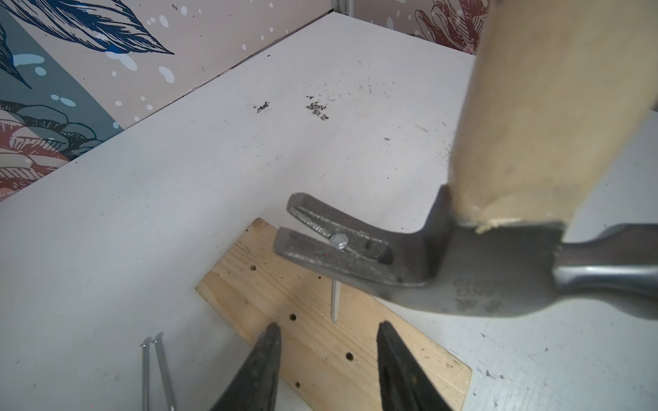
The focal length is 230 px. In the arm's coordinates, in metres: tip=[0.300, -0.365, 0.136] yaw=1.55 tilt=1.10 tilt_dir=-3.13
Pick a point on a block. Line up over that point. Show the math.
Block: at (321, 363)
Where the gripper would land: (335, 351)
Error right in the image ~ -0.010 m
Error up in the image ~ -0.006 m
Image right, in the arm's axes = (cos(yaw), sin(yaw)) = (cos(1.55), sin(1.55)) = (0.021, 1.000)
Image up, in the arm's axes = (-sin(yaw), cos(yaw)) = (-1.000, 0.021)
Move = error right * image right + error up * image up = -0.010 * (0.021, 1.000) + (-0.006) * (-1.000, 0.021) = (0.006, -0.010) m
New position = tip + move = (0.300, -0.365) + (0.006, -0.010) = (0.306, -0.375) m
Distance to move = sqrt(0.006**2 + (-0.010)**2) = 0.012 m
Lined up to begin with (within 0.02 m)? 0.012 < 0.02, so yes
